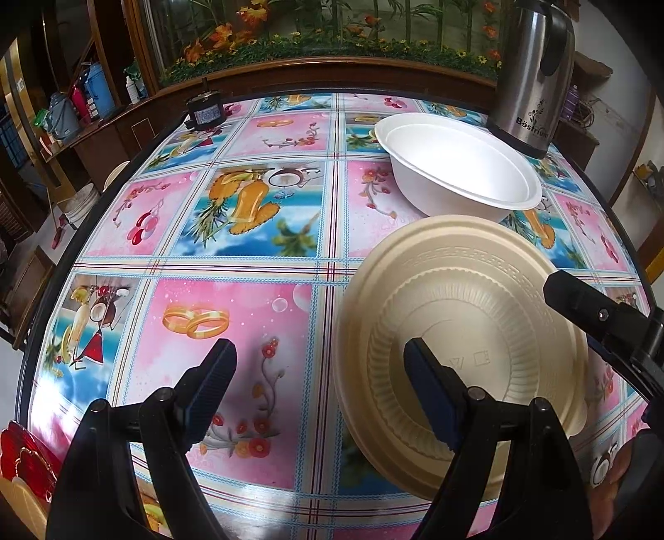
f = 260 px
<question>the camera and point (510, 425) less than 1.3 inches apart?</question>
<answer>no</answer>
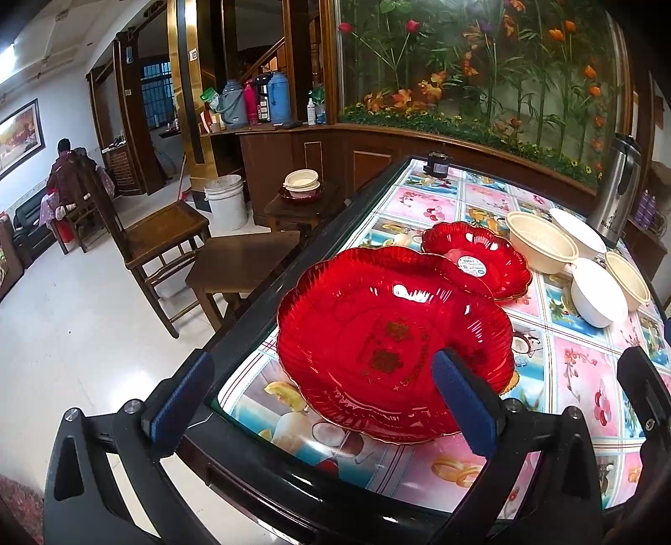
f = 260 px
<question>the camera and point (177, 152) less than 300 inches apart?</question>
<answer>yes</answer>
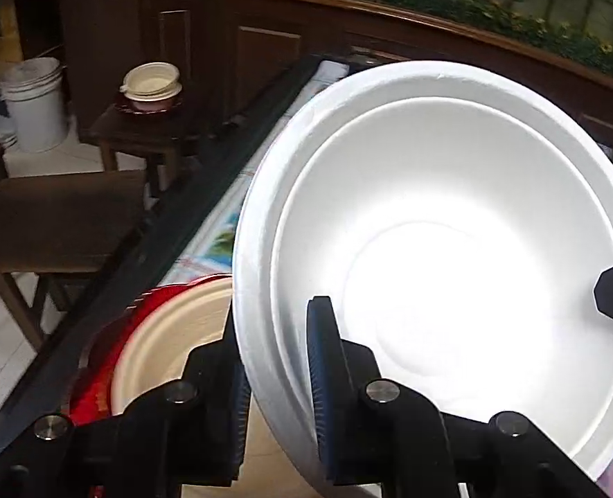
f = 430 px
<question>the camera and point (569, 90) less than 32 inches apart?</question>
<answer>no</answer>
